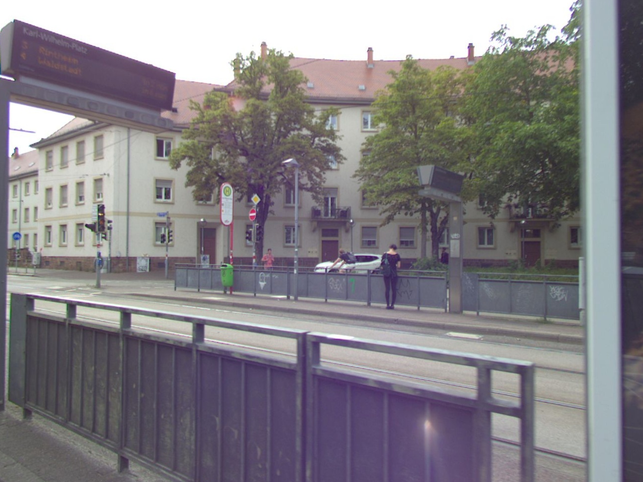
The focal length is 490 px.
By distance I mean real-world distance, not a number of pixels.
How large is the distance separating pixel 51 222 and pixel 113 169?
32.4ft

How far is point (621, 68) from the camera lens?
1.32 m

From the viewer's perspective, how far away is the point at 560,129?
2056cm

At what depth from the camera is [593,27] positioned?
52.3 inches

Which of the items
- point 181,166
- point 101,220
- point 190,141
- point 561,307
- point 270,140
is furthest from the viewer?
point 181,166

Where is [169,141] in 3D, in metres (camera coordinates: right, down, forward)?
(-11.09, -7.02, 35.09)

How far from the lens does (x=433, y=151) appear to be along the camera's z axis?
891 inches

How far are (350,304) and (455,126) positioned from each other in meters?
14.3

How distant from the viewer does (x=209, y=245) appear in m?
36.9

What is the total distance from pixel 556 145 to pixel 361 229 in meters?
20.3

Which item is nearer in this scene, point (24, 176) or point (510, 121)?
point (510, 121)

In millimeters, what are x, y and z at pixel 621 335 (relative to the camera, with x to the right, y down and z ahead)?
(4693, 1441, 8096)

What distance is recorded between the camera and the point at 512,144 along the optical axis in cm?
2122

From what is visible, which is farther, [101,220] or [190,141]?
[190,141]

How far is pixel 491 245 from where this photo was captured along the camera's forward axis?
3904 centimetres

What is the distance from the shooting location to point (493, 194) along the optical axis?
23.6 m

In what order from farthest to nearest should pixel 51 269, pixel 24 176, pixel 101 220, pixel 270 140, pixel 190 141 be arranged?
pixel 24 176 → pixel 51 269 → pixel 270 140 → pixel 190 141 → pixel 101 220

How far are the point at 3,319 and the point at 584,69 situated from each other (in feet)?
40.2

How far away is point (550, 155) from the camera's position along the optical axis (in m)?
21.2

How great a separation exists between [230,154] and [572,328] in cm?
2437

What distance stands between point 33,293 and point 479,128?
895 inches

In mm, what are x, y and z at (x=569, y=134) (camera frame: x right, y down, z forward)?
(9823, -4146, 20289)

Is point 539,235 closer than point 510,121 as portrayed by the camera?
No
